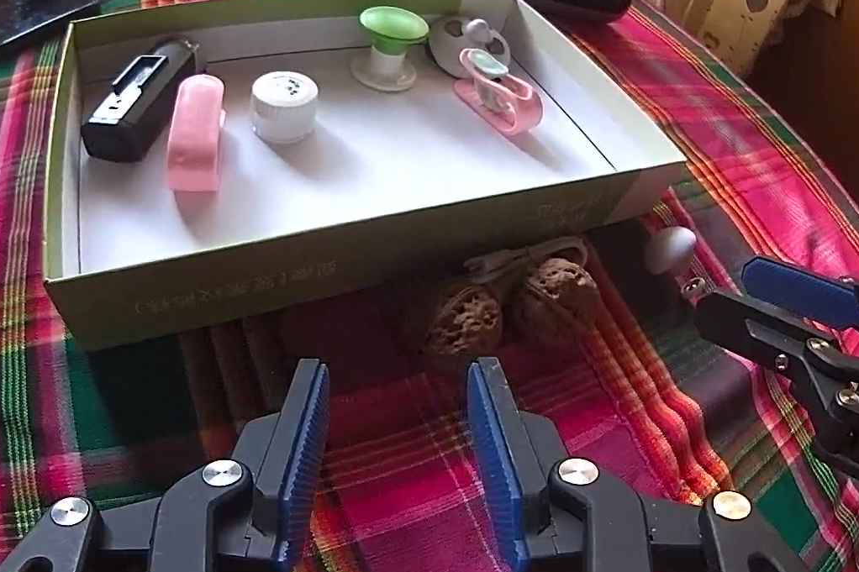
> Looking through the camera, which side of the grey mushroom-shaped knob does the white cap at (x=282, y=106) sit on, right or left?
Left
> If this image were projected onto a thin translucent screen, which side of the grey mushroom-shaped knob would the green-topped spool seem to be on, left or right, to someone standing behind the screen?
Right
